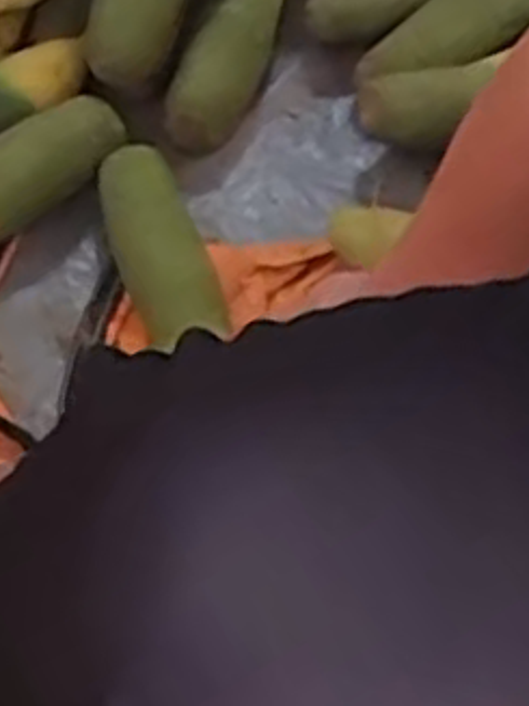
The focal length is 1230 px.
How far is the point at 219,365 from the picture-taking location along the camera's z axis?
300mm

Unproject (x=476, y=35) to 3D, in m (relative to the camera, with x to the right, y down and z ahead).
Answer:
(0.143, -0.218, 0.861)

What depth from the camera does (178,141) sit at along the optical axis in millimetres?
866

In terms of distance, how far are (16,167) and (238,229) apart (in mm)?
156

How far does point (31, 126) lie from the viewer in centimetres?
79.7

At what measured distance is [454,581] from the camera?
0.262m

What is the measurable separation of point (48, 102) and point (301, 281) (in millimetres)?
214

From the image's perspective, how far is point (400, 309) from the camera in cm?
30.7

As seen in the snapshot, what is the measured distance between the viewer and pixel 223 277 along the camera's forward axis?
0.802 meters

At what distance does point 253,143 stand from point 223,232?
83 mm

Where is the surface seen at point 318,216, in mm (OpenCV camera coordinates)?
(35, -92, 837)

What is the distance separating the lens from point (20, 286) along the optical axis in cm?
81.0

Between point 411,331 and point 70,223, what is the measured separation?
565mm

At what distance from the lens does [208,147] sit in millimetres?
867

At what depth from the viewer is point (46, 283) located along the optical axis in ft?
2.674

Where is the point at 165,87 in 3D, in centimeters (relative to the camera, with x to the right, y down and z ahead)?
(-7.0, -18.7, 85.6)

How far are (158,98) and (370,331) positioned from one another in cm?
59.7
